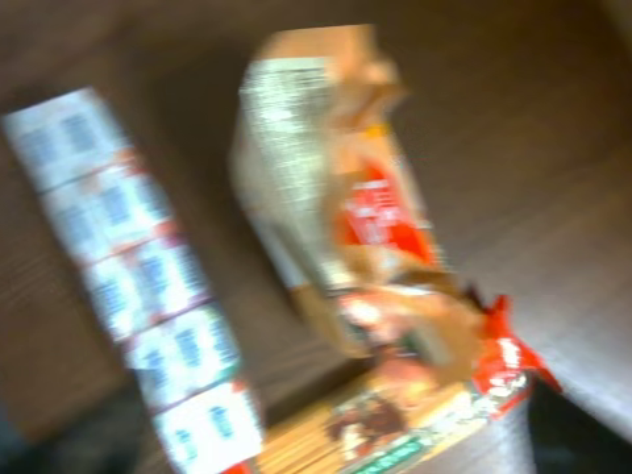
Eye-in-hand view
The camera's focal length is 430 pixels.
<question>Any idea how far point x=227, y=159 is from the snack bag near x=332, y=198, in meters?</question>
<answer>0.19 meters</answer>
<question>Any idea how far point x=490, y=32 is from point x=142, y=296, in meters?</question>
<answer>0.37 meters</answer>
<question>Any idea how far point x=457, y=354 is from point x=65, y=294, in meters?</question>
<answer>0.31 meters</answer>
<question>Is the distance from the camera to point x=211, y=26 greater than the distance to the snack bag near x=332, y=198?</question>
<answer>yes</answer>
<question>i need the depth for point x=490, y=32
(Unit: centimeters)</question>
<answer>38 centimeters</answer>
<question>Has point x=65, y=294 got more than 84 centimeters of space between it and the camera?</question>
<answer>no</answer>
